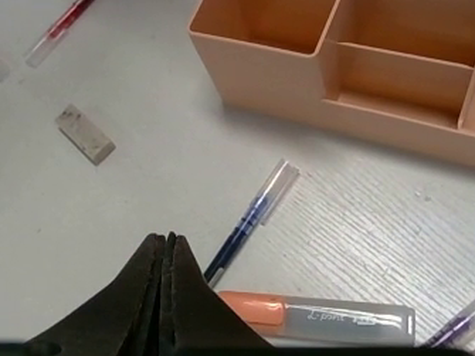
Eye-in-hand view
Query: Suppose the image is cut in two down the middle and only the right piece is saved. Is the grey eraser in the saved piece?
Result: no
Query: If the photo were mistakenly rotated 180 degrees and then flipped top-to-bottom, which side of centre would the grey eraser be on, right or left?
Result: right
